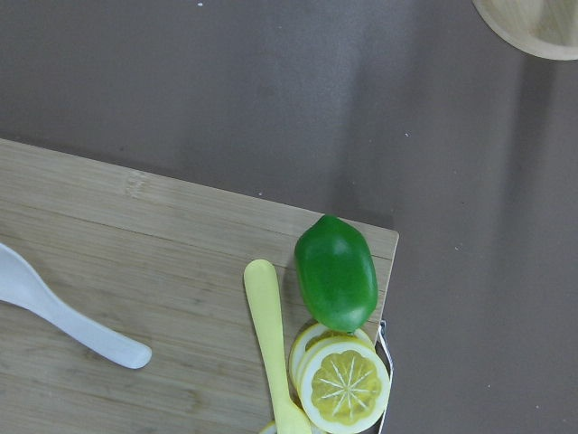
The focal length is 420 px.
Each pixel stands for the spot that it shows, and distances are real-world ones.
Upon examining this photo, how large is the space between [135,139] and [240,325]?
0.154 metres

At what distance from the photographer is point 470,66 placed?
1.036 feet

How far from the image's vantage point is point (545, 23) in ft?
1.013

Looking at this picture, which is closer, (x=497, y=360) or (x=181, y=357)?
(x=181, y=357)

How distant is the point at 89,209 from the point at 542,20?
13.97 inches

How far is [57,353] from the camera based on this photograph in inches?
11.05

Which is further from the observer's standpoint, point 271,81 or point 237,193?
point 271,81

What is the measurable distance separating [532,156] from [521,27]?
9.7cm

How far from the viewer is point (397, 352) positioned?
0.301 m

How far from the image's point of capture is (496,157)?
0.312 m

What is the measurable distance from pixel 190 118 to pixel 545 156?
26.6cm

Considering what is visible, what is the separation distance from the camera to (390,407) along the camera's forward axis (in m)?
0.298

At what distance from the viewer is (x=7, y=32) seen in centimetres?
30.7

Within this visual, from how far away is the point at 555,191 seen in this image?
311 millimetres

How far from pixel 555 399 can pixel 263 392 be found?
213mm

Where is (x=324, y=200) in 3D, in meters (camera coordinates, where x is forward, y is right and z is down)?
(0.306, 0.025, -0.011)

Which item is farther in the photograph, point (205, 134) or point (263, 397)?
point (205, 134)

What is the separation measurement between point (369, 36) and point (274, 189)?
137mm

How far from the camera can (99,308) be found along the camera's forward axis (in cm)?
28.3

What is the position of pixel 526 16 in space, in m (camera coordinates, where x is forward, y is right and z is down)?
(0.309, 0.175, -0.148)

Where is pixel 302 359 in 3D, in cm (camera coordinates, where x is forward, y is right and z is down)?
(27.2, 0.8, 9.4)
